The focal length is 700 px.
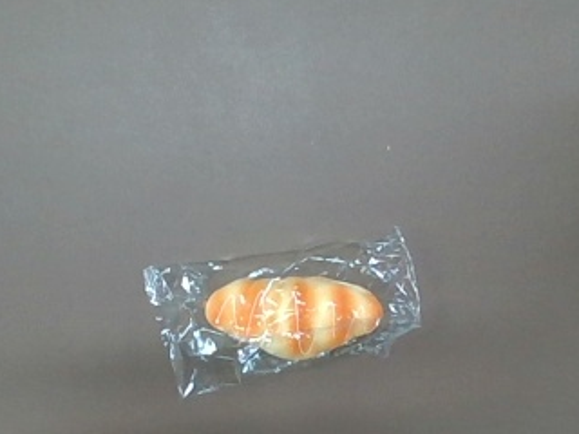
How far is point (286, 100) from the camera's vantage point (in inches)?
20.76

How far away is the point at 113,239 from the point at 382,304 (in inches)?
8.13

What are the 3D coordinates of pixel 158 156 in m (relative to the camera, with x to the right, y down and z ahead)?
(-0.097, -0.044, 0.519)

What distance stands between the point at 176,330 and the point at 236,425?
0.088 m

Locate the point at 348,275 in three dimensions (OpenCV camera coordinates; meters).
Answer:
(0.043, 0.044, 0.522)

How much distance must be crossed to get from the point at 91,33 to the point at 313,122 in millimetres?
172

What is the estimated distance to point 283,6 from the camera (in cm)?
52.5

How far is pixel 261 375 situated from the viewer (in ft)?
1.713

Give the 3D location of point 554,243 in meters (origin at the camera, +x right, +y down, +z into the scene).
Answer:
(0.201, 0.021, 0.545)

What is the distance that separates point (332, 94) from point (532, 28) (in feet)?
0.508

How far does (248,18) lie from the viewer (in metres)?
0.523

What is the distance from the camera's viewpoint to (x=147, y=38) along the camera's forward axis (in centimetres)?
51.8

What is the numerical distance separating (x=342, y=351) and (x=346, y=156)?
0.478 feet

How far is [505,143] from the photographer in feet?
1.773

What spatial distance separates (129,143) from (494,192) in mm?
275

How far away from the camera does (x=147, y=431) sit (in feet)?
1.703

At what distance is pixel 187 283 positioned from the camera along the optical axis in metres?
0.515

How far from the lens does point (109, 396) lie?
51.7cm
